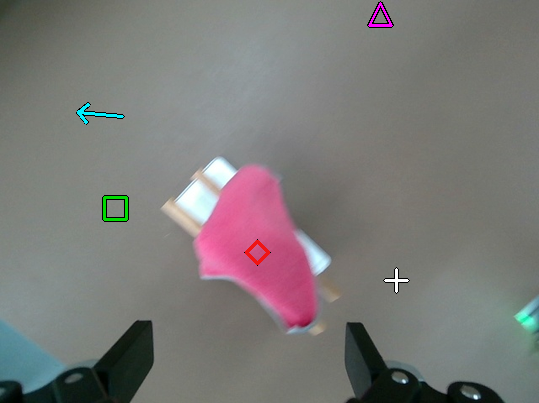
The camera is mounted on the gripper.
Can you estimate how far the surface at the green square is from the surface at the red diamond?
27.7 cm.
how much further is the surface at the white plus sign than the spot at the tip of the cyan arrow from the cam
10.1 cm.
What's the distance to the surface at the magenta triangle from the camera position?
49.4 cm.
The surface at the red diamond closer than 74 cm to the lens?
Yes.
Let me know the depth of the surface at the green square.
50.1 cm.
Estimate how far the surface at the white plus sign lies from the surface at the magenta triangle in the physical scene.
43.6 cm.
